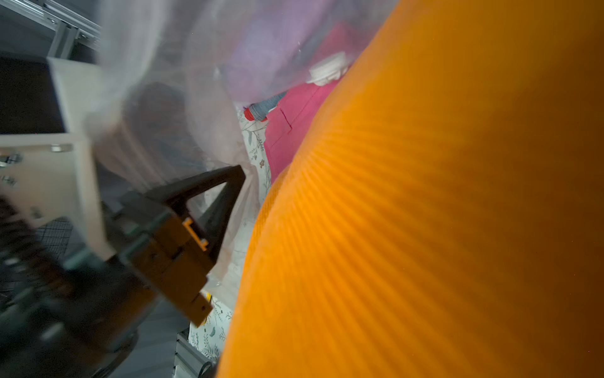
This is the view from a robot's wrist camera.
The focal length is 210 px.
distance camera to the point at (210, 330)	48 cm.
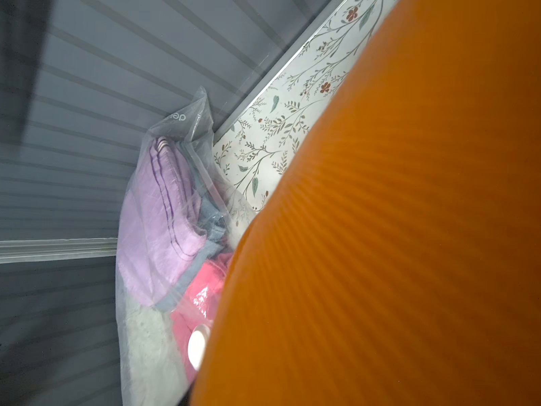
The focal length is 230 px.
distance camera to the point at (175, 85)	37 cm.
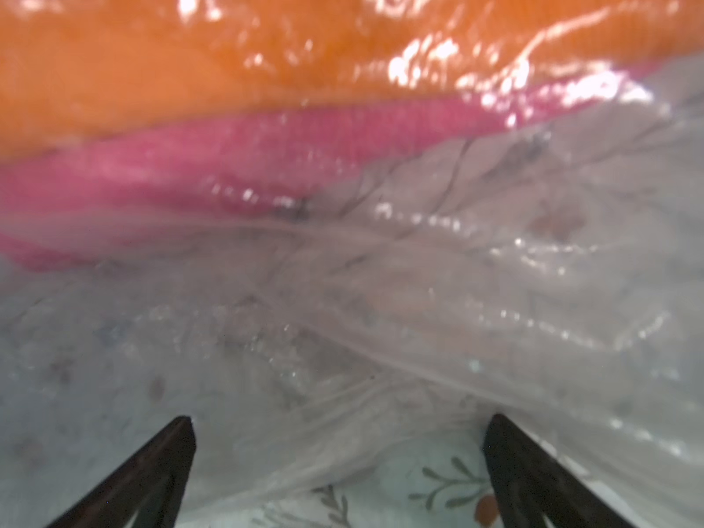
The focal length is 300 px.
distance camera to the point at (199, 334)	12 cm.
